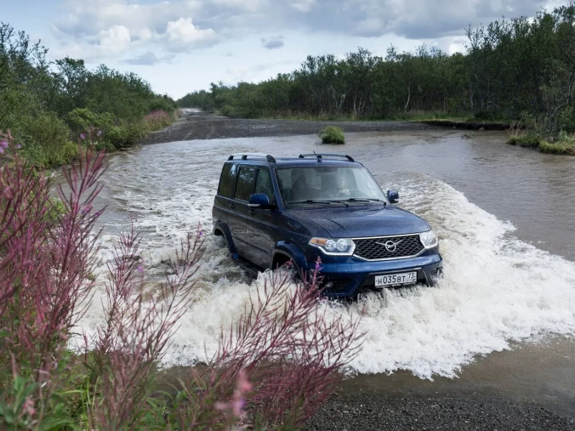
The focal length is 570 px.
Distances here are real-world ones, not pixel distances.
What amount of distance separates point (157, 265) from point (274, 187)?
3203 mm

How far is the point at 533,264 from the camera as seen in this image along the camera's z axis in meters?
9.47

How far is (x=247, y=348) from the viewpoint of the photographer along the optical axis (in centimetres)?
269

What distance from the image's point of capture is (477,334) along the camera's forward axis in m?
6.45

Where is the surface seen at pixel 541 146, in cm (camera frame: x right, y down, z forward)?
(1300, -353, 2874)

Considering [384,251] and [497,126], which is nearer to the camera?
[384,251]

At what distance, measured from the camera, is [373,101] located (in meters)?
74.4

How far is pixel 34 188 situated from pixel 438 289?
219 inches

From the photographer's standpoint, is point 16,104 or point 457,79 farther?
point 457,79

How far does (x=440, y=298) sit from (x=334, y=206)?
1846 millimetres

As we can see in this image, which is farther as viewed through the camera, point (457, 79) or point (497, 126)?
point (457, 79)

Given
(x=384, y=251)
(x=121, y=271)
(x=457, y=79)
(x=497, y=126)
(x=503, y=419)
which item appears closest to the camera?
(x=121, y=271)

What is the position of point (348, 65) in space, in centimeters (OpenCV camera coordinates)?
(837, -2057, 7812)

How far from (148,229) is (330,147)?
2350cm

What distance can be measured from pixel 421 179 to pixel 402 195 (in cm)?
306

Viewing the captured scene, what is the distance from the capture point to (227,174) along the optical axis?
9.96 meters

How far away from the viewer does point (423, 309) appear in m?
6.71

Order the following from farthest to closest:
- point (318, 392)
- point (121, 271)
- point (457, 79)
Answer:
point (457, 79), point (121, 271), point (318, 392)

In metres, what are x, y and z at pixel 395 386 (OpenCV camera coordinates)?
(1.00, 1.59, 5.27)

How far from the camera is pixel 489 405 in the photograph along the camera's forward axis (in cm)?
487

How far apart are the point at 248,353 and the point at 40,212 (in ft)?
3.48

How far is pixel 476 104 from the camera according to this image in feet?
203

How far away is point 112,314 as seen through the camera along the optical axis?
2683 millimetres
